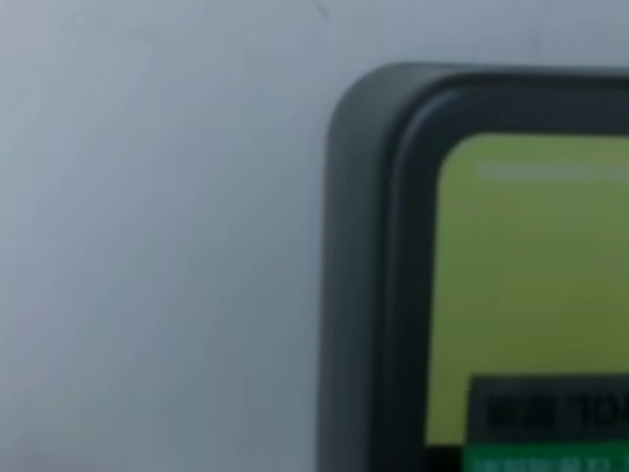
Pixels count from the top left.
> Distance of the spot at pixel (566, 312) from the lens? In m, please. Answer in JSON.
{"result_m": 0.118}
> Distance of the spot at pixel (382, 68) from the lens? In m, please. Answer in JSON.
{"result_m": 0.141}
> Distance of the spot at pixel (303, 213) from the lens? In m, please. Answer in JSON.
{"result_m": 0.150}
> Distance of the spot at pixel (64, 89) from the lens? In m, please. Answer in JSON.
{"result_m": 0.138}
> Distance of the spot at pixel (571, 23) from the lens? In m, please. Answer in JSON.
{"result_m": 0.153}
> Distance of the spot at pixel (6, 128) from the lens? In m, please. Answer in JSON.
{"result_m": 0.138}
